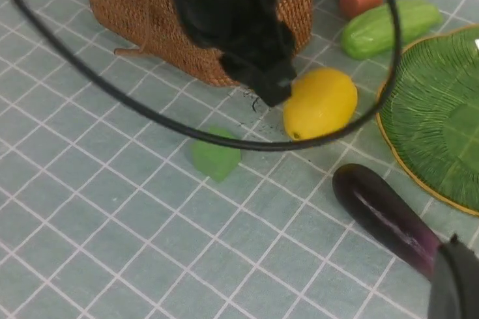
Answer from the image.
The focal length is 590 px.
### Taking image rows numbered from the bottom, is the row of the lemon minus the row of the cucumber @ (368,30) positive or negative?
negative

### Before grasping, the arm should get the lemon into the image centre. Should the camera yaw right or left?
right

